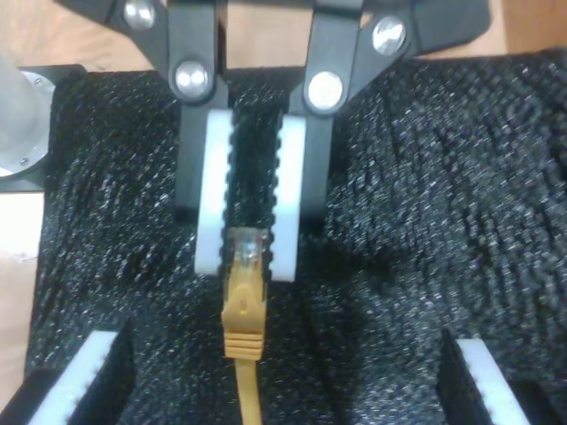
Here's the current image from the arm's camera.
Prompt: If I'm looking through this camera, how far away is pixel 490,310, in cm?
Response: 42.9 cm

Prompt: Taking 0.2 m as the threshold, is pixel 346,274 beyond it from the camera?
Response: yes

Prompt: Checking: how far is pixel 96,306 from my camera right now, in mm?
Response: 457 mm

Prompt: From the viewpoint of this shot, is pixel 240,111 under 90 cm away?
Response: yes

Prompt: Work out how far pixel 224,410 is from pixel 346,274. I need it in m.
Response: 0.144 m

